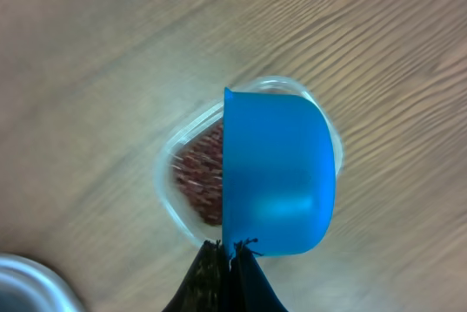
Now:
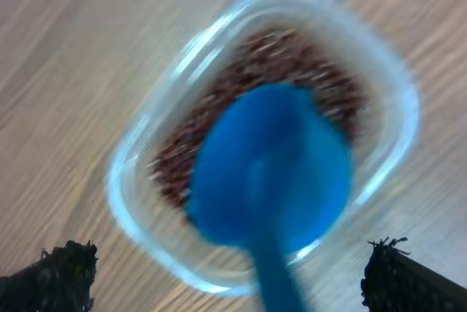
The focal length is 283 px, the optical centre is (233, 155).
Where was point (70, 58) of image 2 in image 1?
[122, 78]
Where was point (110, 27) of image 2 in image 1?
[158, 66]
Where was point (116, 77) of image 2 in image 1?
[152, 99]
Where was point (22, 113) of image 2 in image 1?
[71, 107]
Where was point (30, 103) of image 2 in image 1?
[81, 101]
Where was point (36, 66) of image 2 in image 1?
[95, 77]
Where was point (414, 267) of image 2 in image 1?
on the gripper
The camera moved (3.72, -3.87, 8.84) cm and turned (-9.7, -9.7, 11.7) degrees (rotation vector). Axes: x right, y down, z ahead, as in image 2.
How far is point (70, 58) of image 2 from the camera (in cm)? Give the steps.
In image 1: (122, 78)
Lens distortion: small
Corrected for the turn = (122, 78) rotated by (9.7, 9.7, -11.7) degrees = (152, 50)
Disparity in x = 152 - 70 = 82 px
Pixels from centre = 152 - 233 = -81 px
Depth = (focal length × move right - pixels from centre × move ahead) / disparity = (283 × 3.72 - (-81) × 8.84) / 82 = (1052.76 - (-716.04)) / 82 = 1768.8 / 82 = 21.6 cm
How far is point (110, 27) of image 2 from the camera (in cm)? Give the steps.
In image 1: (158, 66)
Lens distortion: small
Corrected for the turn = (158, 66) rotated by (9.7, 9.7, -11.7) degrees = (182, 28)
Disparity in x = 182 - 110 = 72 px
Pixels from centre = 182 - 233 = -51 px
Depth = (focal length × move right - pixels from centre × move ahead) / disparity = (283 × 3.72 - (-51) × 8.84) / 72 = (1052.76 - (-450.84)) / 72 = 1503.6 / 72 = 20.9 cm
